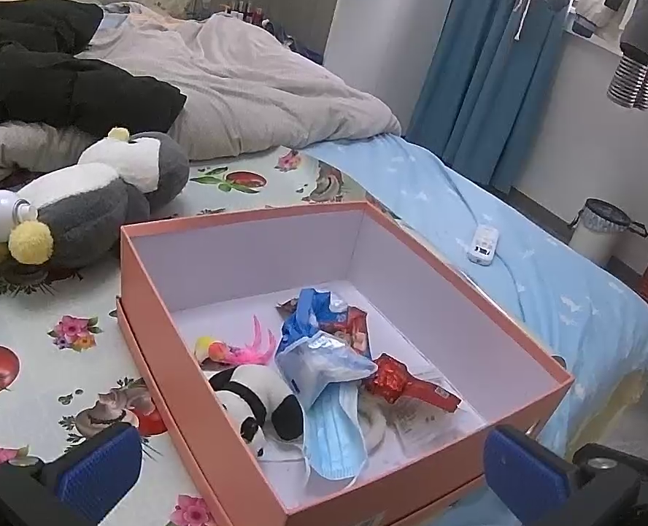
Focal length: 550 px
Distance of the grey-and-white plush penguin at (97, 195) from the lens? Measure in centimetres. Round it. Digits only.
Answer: 59
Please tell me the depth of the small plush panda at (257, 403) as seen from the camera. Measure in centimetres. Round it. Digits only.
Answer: 46
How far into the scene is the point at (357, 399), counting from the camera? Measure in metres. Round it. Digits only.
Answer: 0.49
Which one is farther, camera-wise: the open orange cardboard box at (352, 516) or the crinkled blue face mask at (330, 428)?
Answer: crinkled blue face mask
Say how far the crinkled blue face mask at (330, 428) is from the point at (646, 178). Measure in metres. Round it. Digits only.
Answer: 2.31
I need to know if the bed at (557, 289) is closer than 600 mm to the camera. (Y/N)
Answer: N
